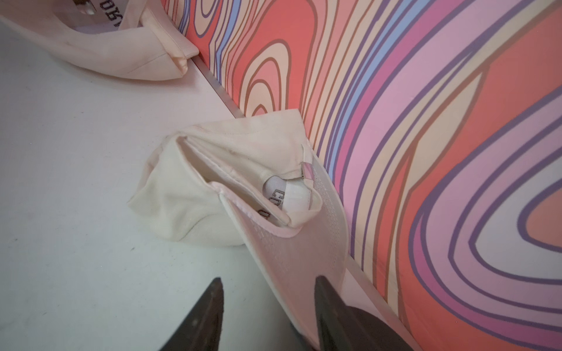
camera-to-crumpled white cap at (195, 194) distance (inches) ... 4.9
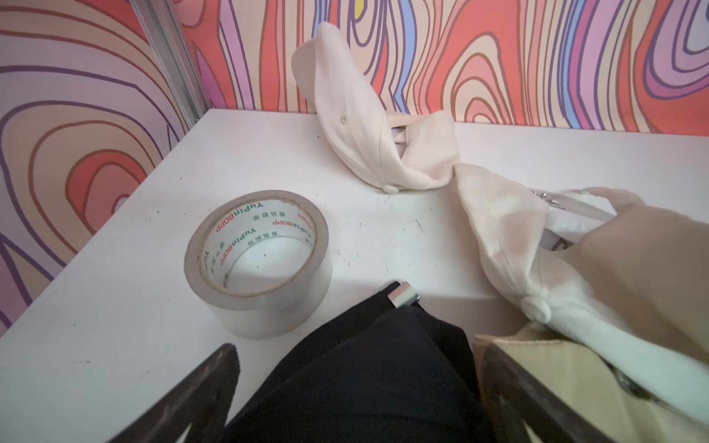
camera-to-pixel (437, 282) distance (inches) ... 8.2
